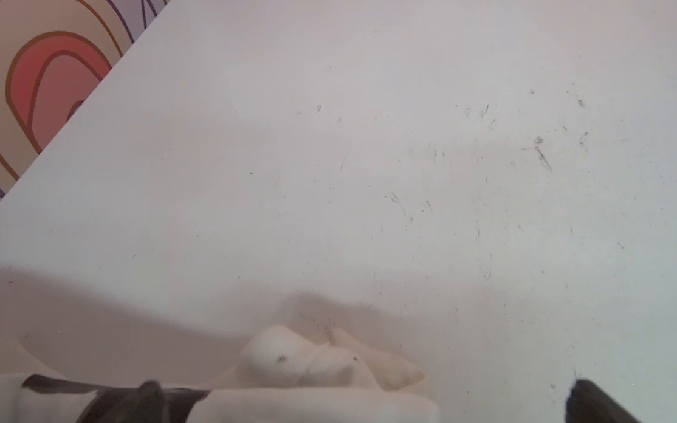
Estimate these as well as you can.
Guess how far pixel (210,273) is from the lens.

20.8 cm

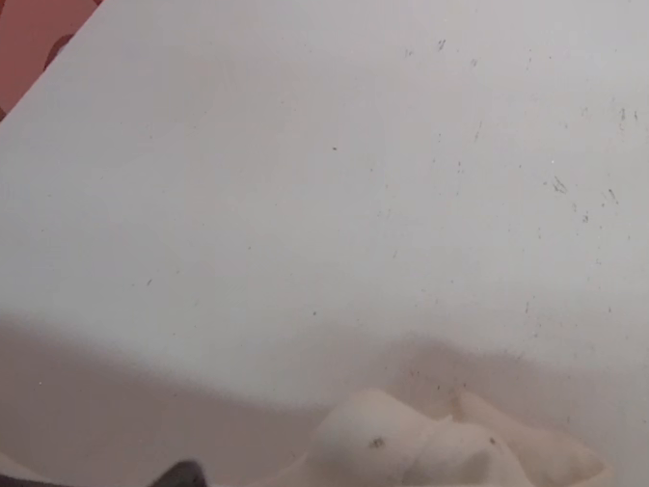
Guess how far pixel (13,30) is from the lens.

37.1 cm

